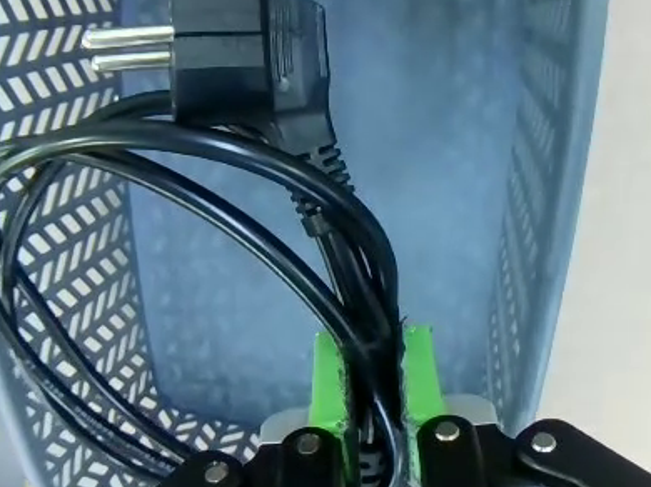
nearer the camera? the surface at (608, 97) or the surface at (449, 299)
Answer:
The surface at (608, 97).
How far is the surface at (558, 197) from where the picture was taken? No need to be exact.
Answer:
About 15 centimetres.
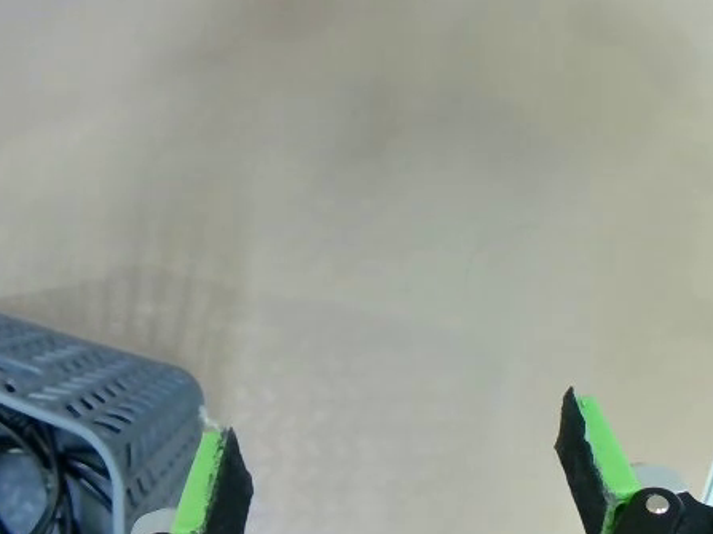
How far is the surface at (436, 241) from where the picture was taken? No need to be exact.
Answer:
About 30 centimetres.
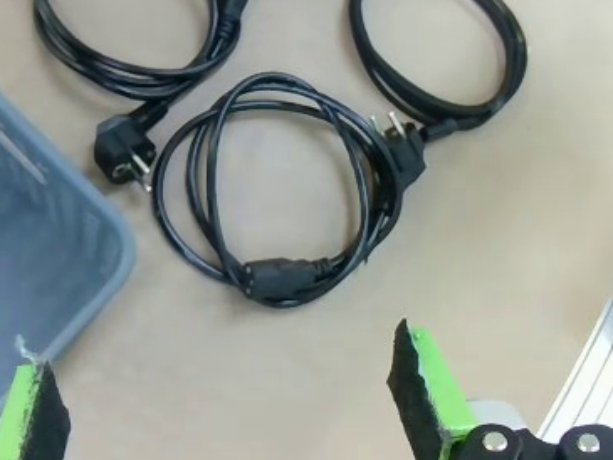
How far is the chunky plug at (281, 276) from where the picture was taken? No need to be exact.
Answer:
About 38 centimetres.
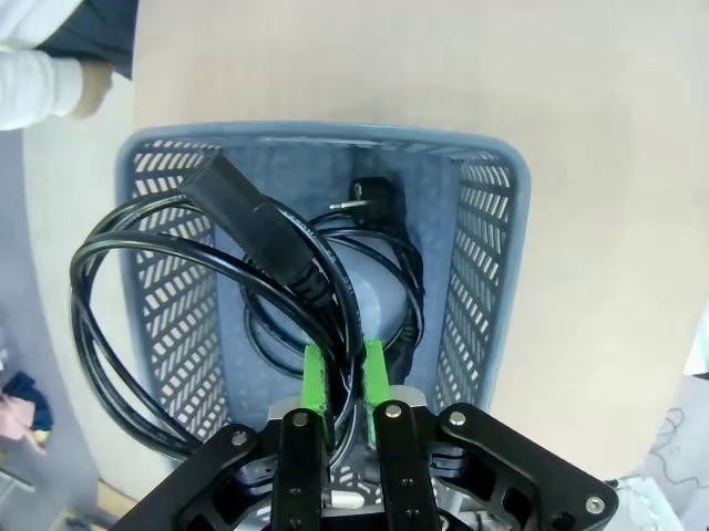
How far is the blue-grey perforated plastic basket at (487, 278) from where the picture was taken? No need to be exact.
Answer:
About 23 centimetres.
